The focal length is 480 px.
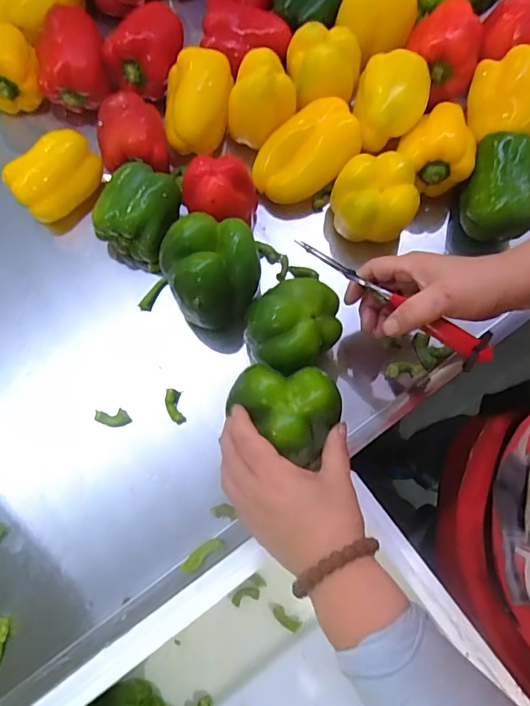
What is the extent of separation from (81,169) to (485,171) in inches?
16.90

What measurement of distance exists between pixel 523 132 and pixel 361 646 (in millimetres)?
508

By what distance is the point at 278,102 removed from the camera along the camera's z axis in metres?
0.488

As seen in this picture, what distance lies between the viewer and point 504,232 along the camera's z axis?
1.658ft

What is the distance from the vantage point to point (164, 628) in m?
0.413

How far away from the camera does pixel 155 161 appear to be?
51.1cm

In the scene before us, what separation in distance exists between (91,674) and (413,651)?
27.6cm

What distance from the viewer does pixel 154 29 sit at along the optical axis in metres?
0.525

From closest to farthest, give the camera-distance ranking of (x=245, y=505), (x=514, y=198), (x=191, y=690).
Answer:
(x=245, y=505) < (x=514, y=198) < (x=191, y=690)

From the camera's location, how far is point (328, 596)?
0.327 metres

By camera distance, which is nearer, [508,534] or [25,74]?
[508,534]

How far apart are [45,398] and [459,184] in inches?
20.13

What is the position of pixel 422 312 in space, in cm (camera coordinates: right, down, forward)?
(12.2, -3.2, 37.4)

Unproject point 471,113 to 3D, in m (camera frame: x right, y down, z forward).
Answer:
(0.228, -0.263, 0.530)

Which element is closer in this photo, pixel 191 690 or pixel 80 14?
pixel 80 14

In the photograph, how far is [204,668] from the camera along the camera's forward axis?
1.902ft

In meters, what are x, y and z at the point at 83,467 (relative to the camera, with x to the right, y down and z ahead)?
(-0.188, 0.119, 0.500)

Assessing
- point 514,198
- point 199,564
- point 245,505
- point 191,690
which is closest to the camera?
point 245,505

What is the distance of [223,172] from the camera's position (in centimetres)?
45.1

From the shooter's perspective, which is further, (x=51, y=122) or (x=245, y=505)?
(x=51, y=122)

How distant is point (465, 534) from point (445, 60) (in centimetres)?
54.4

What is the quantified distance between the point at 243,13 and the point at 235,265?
300mm

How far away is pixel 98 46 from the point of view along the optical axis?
1.723 feet
